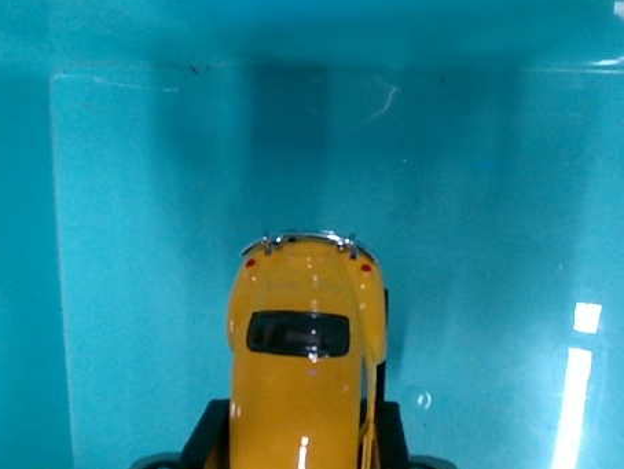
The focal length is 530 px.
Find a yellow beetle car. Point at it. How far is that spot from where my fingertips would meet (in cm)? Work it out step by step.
Where the fingertips would meet: pixel (306, 432), depth ≈ 16.4 cm
Yellow beetle car: pixel (305, 306), depth ≈ 14.1 cm
Ahead = object depth − fingertip depth = 14.1 − 16.4 = -2.3 cm
Right of the fingertips ≈ 0.1 cm
Down from the fingertips ≈ -4.2 cm
Straight-line distance = √(ahead² + right² + down²) = √((-2.3)² + 0.1² + (-4.2)²) = 4.8 cm
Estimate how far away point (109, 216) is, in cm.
20.9
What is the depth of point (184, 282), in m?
0.206
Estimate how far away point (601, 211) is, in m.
0.159
